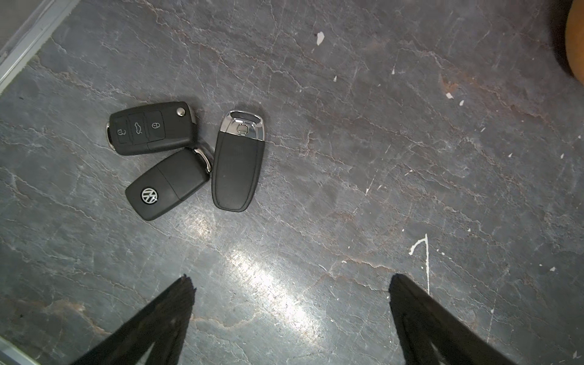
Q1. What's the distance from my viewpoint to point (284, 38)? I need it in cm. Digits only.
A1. 17.4

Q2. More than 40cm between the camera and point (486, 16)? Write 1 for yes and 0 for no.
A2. 0

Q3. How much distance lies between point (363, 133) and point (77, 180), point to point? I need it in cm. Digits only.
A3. 25.2

